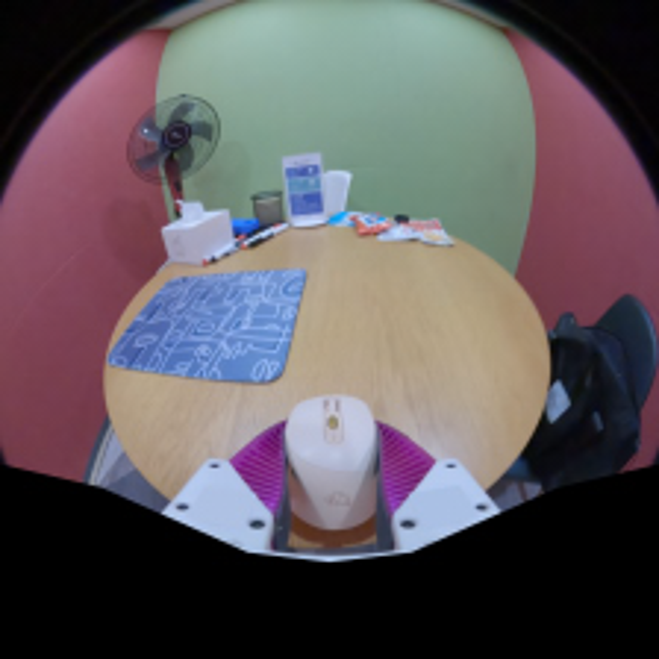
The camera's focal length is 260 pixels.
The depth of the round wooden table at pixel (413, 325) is 327 mm.
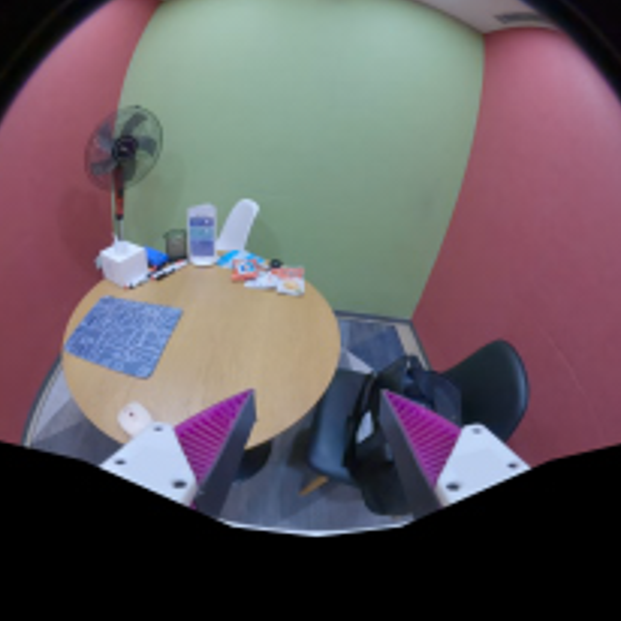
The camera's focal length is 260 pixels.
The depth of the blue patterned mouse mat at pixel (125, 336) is 528 mm.
